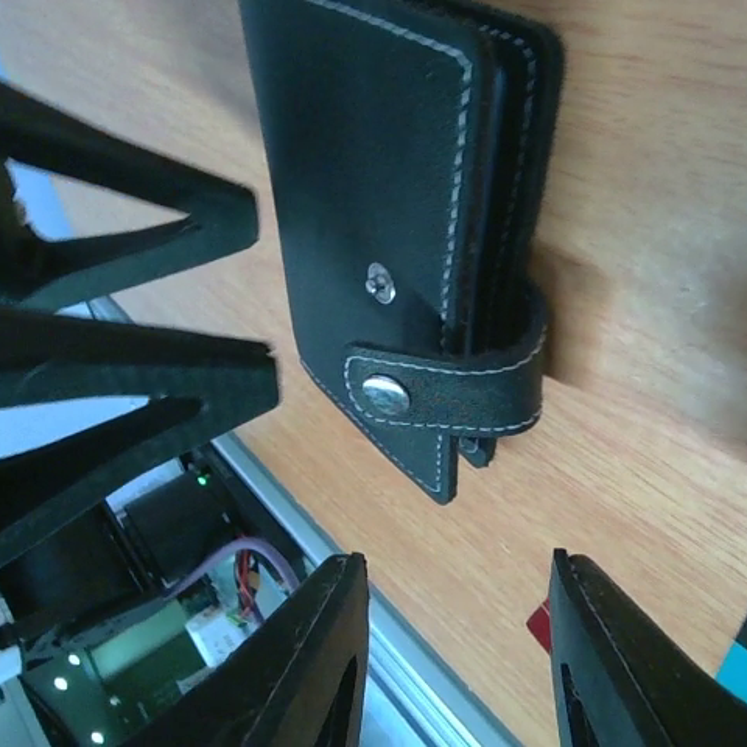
Question: Tell me if the tool tip is pointed at the card holder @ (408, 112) with no more than 4 centimeters of miss. Yes or no?
Answer: No.

Question: What's the approach distance from the fingertips to the card holder? Answer in a sentence.
Answer: The forward offset of the card holder from the gripper's fingertips along the tool axis is 3.1 centimeters.

